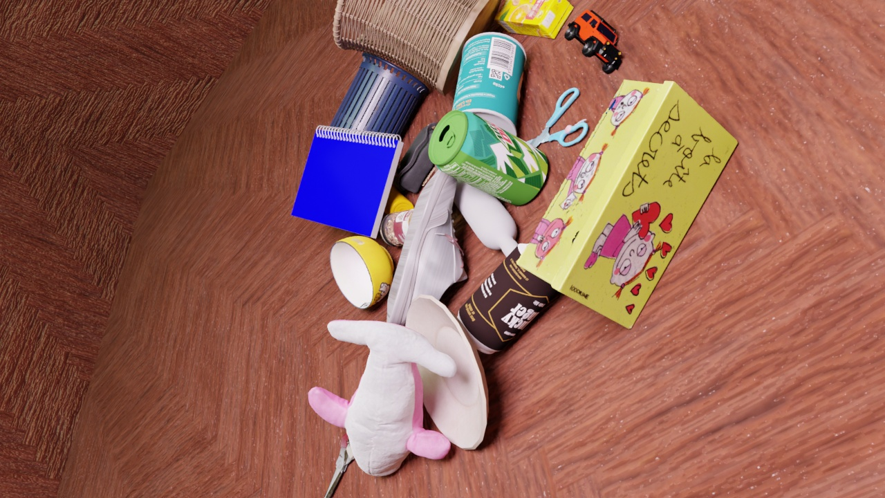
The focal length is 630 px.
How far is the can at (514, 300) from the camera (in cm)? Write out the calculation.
Edges: (477, 348), (544, 281)
Physical size ~ 11.2 cm
Size in the image = sqrt((544 - 477)**2 + (348 - 281)**2) = 95 px
Distance = focal length * physical size / size in the image = 630 * 11.2 / 95 = 74.3 cm
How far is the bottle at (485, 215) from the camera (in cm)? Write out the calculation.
Edges: (458, 182), (510, 252)
Physical size ~ 11.8 cm
Size in the image = sqrt((510 - 458)**2 + (252 - 182)**2) = 87 px
Distance = focal length * physical size / size in the image = 630 * 11.8 / 87 = 85.4 cm
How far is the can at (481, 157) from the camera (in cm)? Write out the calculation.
Edges: (433, 129), (542, 188)
Physical size ~ 16.0 cm
Size in the image = sqrt((542 - 433)**2 + (188 - 129)**2) = 124 px
Distance = focal length * physical size / size in the image = 630 * 16.0 / 124 = 81.3 cm
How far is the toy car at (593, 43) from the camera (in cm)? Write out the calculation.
Edges: (569, 23), (619, 67)
Physical size ~ 8.7 cm
Size in the image = sqrt((619 - 569)**2 + (67 - 23)**2) = 67 px
Distance = focal length * physical size / size in the image = 630 * 8.7 / 67 = 81.8 cm
